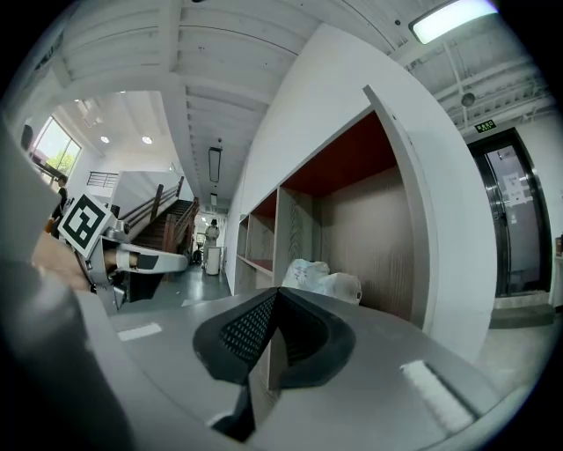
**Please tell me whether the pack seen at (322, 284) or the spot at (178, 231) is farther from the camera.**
The spot at (178, 231) is the more distant one.

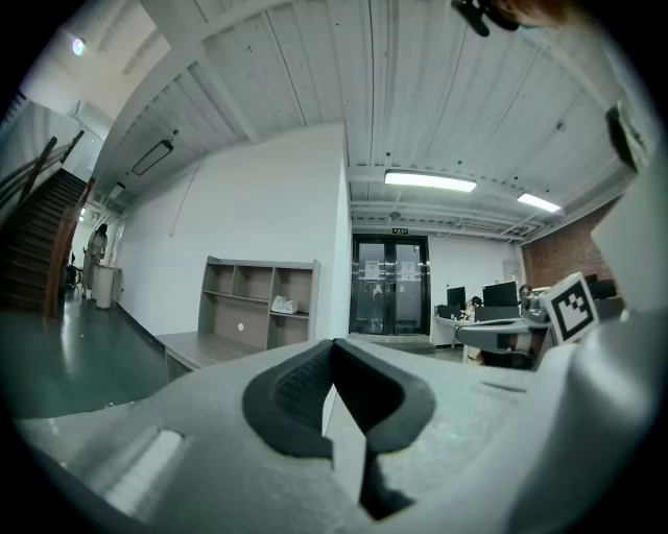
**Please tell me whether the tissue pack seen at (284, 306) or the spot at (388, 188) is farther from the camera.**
The spot at (388, 188) is the more distant one.

